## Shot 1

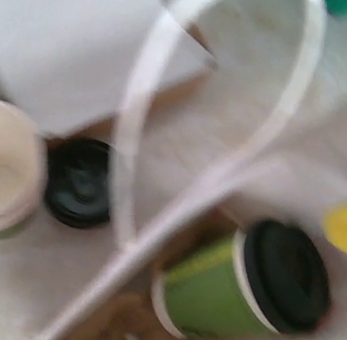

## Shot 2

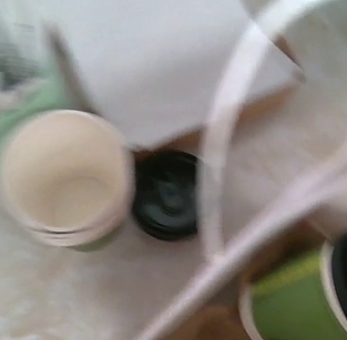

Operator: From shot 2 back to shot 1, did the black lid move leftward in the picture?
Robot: Yes
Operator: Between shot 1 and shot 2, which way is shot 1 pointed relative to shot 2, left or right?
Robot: Right
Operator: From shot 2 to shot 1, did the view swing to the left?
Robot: No
